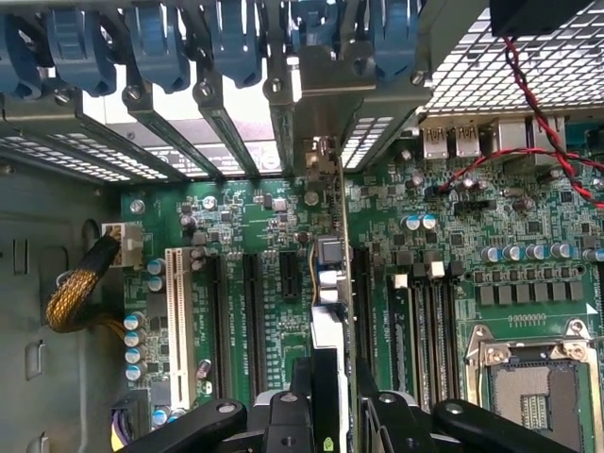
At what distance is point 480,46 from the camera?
120 millimetres

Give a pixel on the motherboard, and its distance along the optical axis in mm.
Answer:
[244, 217], 215 mm

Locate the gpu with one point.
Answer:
(326,275)

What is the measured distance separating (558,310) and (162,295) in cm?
22.7

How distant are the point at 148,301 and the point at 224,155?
0.093m

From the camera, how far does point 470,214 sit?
0.707 ft

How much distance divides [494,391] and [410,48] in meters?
0.198

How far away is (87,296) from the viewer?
0.486 ft

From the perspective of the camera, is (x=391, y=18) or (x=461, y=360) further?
(x=461, y=360)

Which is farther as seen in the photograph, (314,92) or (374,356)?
(374,356)

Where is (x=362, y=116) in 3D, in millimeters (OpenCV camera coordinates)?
(20, -37, 120)

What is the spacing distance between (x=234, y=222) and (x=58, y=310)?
0.097m

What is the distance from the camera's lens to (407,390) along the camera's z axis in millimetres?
210

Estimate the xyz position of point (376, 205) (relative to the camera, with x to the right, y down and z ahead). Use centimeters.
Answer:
(4.3, -1.5, 21.6)

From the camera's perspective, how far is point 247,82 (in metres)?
0.101

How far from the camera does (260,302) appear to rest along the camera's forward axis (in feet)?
0.697

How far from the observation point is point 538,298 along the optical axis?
207mm

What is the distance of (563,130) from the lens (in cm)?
18.8

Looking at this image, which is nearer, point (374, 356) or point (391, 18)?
point (391, 18)
